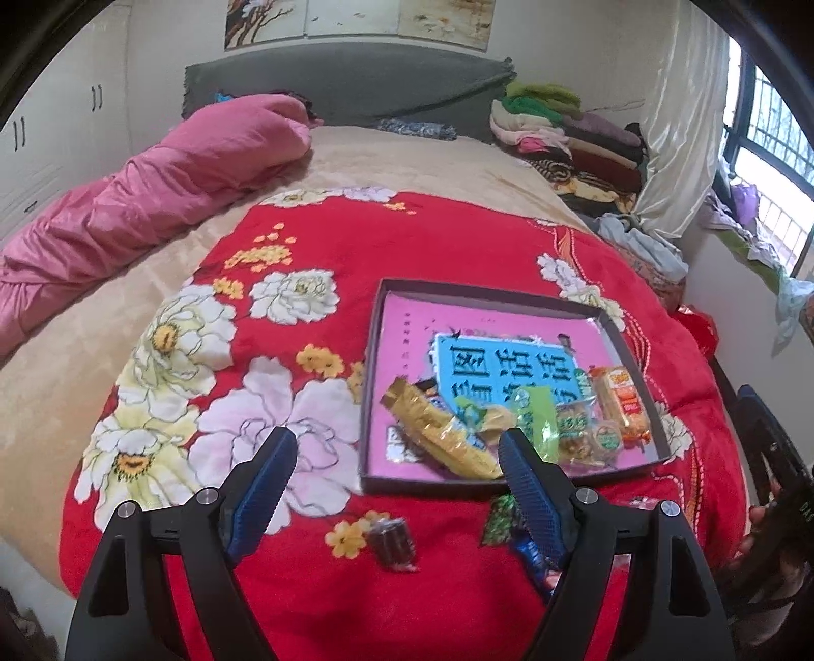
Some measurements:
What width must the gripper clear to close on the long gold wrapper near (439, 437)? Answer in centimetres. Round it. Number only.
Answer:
3
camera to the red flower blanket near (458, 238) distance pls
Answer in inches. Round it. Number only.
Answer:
20
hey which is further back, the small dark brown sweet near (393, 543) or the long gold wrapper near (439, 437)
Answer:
long gold wrapper
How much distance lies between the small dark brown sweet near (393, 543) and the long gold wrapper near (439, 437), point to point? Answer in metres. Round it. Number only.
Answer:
0.08
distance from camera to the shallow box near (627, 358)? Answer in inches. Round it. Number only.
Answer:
12
